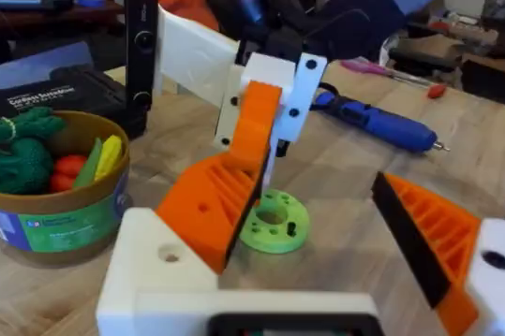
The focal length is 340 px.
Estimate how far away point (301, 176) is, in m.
0.477
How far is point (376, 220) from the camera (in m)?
0.421
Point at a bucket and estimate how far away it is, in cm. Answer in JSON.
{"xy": [54, 227], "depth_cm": 28.3}
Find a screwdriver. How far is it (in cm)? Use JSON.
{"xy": [404, 133], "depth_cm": 54.2}
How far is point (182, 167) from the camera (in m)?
0.467
